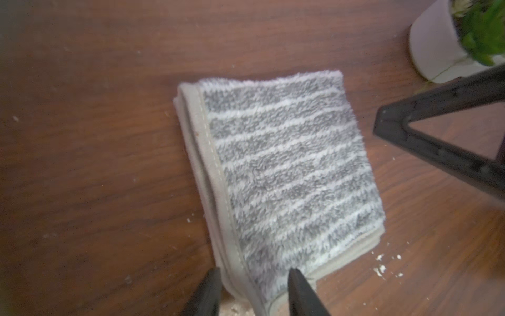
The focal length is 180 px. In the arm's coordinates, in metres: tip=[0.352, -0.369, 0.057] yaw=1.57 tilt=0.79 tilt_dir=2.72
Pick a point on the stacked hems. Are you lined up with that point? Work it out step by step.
Stacked hems: at (208, 153)
Spot straight below the gripper: (244, 258)
Offset right in the picture ~ -0.025 m
Offset up in the picture ~ 0.057 m
Picture right, in the arm's axes = (cos(yaw), sin(yaw)) = (cos(1.57), sin(1.57)) = (0.001, 1.000)
Picture up, in the arm's axes = (-sin(yaw), cos(yaw)) = (-1.000, 0.001)
Move = offset right * picture right + offset up * picture up = -0.025 * (0.001, 1.000) + 0.057 * (-1.000, 0.001) = (-0.057, -0.025) m
Goal = tip + move = (0.352, -0.369) + (-0.057, -0.025) = (0.295, -0.394) m
Distance to move = sqrt((-0.057)**2 + (-0.025)**2) = 0.062 m
Lined up (within 0.02 m)? 0.062 >= 0.02, so no
